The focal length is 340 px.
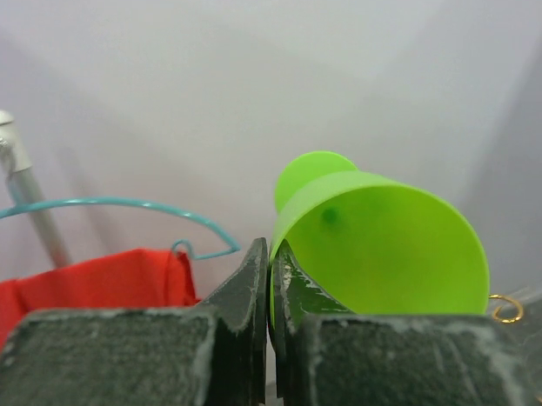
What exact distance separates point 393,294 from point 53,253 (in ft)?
1.283

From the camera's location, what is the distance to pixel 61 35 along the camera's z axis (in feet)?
1.349

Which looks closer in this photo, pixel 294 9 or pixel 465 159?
pixel 294 9

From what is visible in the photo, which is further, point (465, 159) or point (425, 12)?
point (465, 159)

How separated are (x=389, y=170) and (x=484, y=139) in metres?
0.179

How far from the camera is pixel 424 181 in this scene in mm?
565

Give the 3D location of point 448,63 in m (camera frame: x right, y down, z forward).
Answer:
(0.271, -0.213, 0.508)

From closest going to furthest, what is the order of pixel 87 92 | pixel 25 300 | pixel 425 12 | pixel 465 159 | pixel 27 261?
1. pixel 25 300
2. pixel 87 92
3. pixel 425 12
4. pixel 27 261
5. pixel 465 159

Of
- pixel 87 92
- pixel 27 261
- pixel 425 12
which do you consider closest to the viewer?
pixel 87 92

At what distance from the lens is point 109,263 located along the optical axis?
1.263 feet

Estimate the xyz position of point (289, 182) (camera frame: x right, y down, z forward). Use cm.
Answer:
(1.5, -1.7, 27.1)

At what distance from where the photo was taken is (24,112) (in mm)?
437

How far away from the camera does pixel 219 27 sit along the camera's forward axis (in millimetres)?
438

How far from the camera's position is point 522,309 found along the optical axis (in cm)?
67.9

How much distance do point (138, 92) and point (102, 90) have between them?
0.045 m

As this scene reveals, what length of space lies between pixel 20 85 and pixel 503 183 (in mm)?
763

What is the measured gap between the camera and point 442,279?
0.137 meters

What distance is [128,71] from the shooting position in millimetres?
438

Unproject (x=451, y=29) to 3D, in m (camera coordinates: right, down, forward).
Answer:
(0.268, -0.258, 0.492)

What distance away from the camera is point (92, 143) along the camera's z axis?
0.466 m

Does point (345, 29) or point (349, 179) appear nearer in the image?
point (349, 179)

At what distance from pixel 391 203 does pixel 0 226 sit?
0.554m

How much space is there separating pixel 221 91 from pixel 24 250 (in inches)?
14.68
